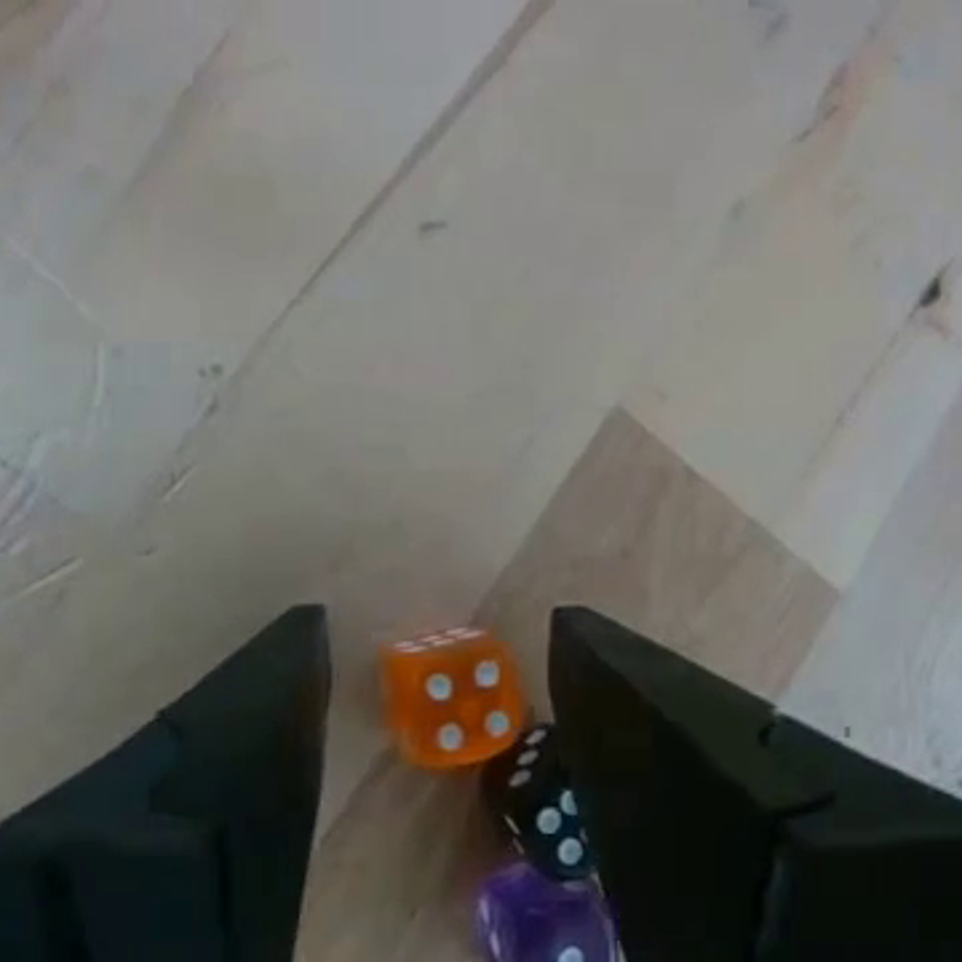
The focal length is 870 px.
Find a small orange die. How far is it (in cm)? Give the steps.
Position in the image: (450, 672)
Edges: (388, 711), (519, 684)
Size in pixels = sqrt((519 - 388)^2 + (711 - 684)^2) = 134 px
Real size: about 1.6 cm
Depth = focal length * real size / size in pixels = 870 * 1.6 / 134 = 10.4 cm
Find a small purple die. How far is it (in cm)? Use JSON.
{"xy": [543, 923], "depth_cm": 10.3}
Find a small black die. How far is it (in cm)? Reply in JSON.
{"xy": [527, 786], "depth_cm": 10.6}
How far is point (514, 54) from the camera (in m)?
0.12
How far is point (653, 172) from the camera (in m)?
0.12
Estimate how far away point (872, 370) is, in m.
0.13
